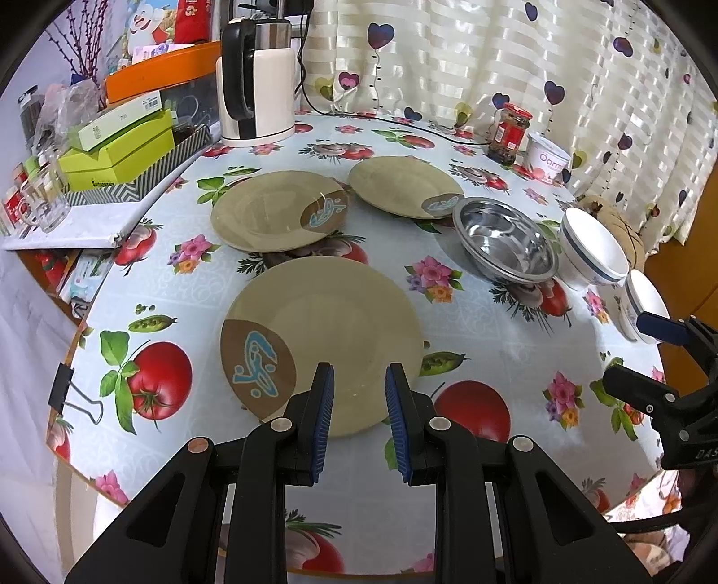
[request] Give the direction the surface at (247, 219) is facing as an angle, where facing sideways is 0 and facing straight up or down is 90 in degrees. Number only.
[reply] 79
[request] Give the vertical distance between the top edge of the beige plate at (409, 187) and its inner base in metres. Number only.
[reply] 0.012
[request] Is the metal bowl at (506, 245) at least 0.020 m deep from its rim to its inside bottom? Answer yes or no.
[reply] Yes
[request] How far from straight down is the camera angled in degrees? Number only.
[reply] 38
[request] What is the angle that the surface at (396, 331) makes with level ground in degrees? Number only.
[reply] 16
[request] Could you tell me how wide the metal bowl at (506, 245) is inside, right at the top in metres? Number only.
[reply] 0.116
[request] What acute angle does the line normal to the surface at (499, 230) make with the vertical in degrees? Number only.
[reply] 56
